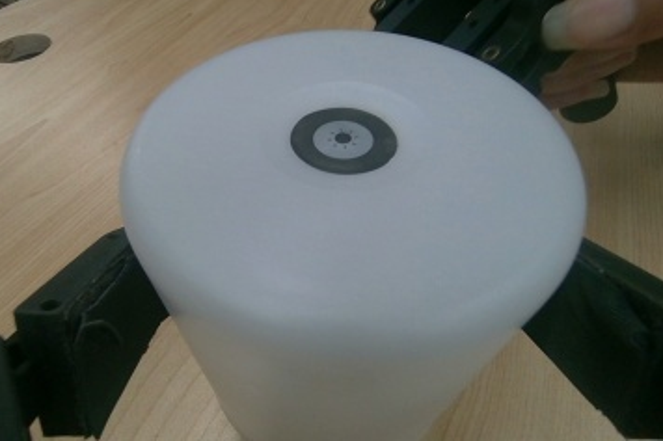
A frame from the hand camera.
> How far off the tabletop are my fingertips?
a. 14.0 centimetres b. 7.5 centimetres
b
